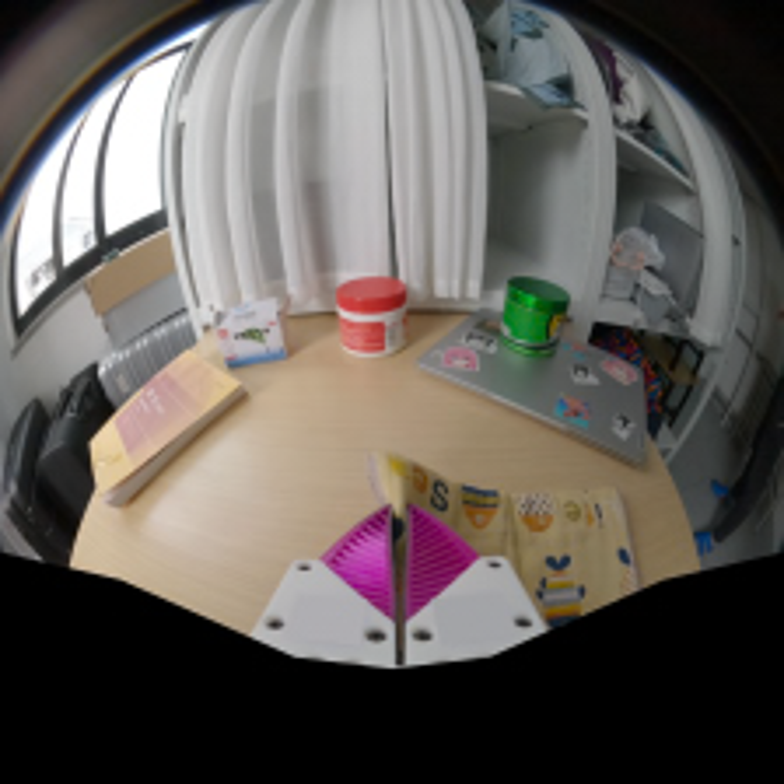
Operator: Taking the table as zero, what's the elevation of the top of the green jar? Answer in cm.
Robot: Approx. 10.2 centimetres
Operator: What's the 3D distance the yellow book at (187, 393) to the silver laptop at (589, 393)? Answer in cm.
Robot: Approx. 51.5 centimetres
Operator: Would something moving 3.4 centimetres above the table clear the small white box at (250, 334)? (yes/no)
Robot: No
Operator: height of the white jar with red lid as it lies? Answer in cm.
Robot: Approx. 8.8 centimetres
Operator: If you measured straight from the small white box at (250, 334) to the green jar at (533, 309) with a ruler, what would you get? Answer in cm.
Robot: Approx. 38.2 centimetres
